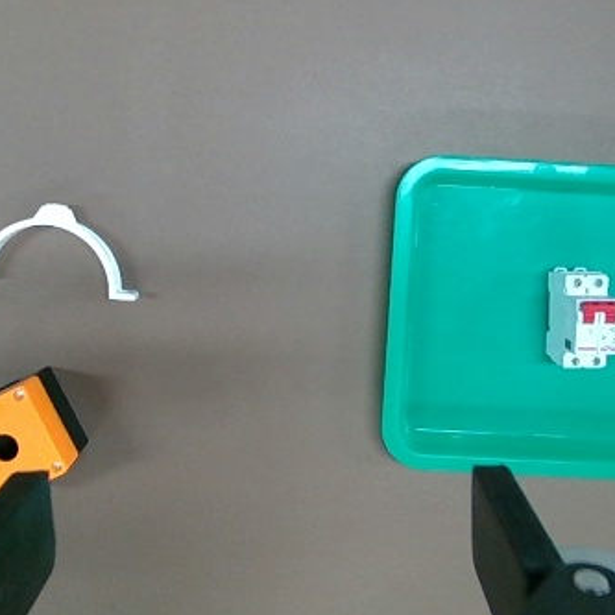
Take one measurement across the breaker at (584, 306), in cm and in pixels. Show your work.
Physical span: about 7.8 cm
Edges: (584, 268), (584, 366)
Apparent span = 366 - 268 = 98 px
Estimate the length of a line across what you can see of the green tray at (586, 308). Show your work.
Physical span: about 26.1 cm
Edges: (577, 475), (595, 167)
Apparent span = sqrt((595 - 577)^2 + (475 - 167)^2) = 309 px
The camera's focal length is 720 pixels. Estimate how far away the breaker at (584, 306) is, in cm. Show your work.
Distance from the camera = focal length * physical span / apparent span = 720 * 7.8 / 98 = 57.3 cm
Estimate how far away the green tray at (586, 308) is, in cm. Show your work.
Distance from the camera = focal length * physical span / apparent span = 720 * 26.1 / 309 = 60.8 cm
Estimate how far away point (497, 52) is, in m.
0.607
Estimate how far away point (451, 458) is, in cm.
59.8
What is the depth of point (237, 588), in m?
0.629
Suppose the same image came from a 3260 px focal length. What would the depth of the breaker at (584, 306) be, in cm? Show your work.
Distance from the camera = focal length * physical span / apparent span = 3260 * 7.8 / 98 = 259.5 cm
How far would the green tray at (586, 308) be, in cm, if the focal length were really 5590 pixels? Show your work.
Distance from the camera = focal length * physical span / apparent span = 5590 * 26.1 / 309 = 472.2 cm
